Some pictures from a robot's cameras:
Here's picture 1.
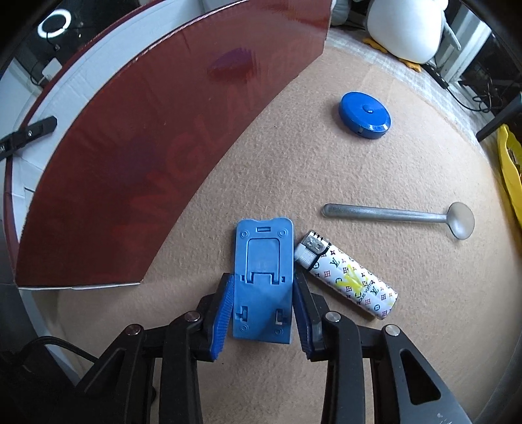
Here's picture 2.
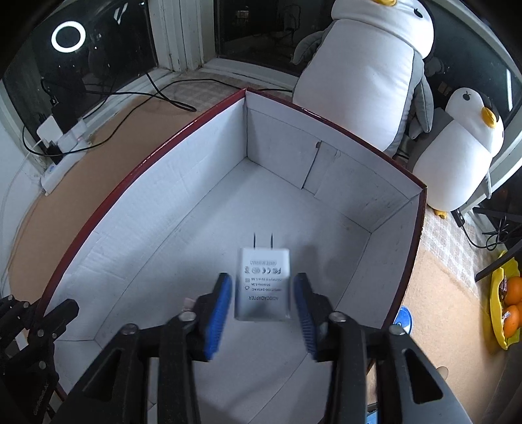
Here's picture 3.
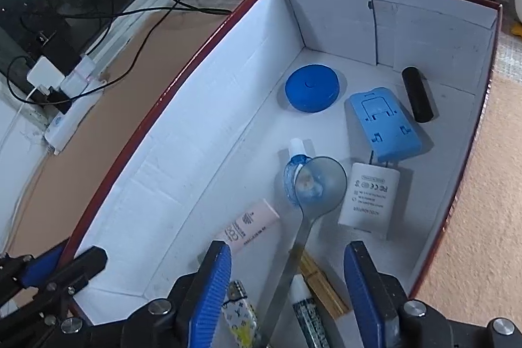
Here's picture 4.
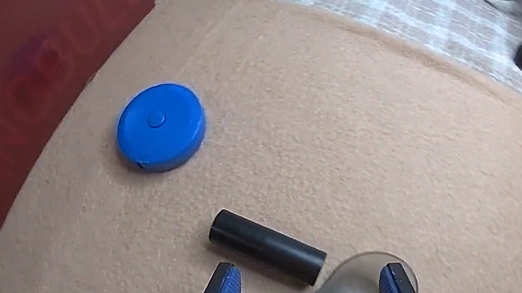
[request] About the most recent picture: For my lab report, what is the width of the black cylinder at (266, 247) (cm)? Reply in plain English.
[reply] Close to 1.6 cm.
